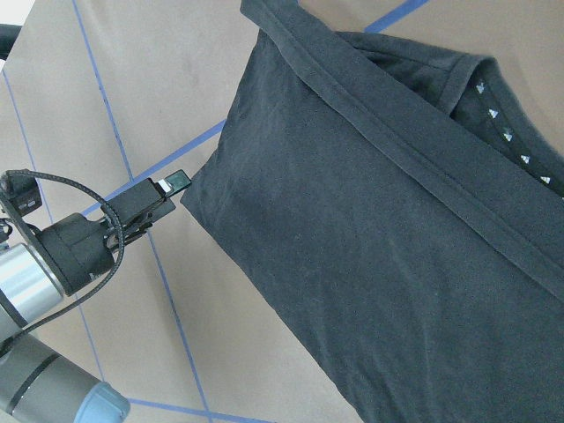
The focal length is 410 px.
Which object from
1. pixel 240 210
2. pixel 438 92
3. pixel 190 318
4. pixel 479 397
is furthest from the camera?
pixel 190 318

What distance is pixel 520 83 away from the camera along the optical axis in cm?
28.8

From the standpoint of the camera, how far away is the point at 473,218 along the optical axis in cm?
32.3

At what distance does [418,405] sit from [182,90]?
0.457 m

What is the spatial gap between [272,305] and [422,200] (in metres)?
0.236

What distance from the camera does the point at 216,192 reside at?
0.524 metres

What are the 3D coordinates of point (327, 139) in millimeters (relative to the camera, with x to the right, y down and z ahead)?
(43, -69, 400)

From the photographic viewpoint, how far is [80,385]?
448 mm

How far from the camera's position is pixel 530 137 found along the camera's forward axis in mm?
288

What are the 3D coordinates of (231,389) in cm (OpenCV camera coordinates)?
(-7.7, 26.6, 60.6)

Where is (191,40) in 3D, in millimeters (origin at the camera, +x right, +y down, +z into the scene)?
(-113, -210, 504)

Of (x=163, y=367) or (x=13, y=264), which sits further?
(x=163, y=367)

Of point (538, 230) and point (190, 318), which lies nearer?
point (538, 230)

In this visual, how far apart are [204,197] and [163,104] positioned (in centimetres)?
14.8

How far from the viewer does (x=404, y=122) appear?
1.130 feet

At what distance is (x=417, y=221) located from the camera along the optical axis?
0.356m

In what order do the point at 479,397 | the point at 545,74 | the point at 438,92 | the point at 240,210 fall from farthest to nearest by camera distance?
the point at 240,210 > the point at 479,397 > the point at 438,92 > the point at 545,74

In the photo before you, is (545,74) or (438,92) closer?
(545,74)

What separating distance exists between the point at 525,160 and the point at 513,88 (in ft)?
0.173

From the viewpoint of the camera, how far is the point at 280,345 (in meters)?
0.514

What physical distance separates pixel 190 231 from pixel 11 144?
2.326ft

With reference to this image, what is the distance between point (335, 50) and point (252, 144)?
0.143 metres

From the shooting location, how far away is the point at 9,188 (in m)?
0.418
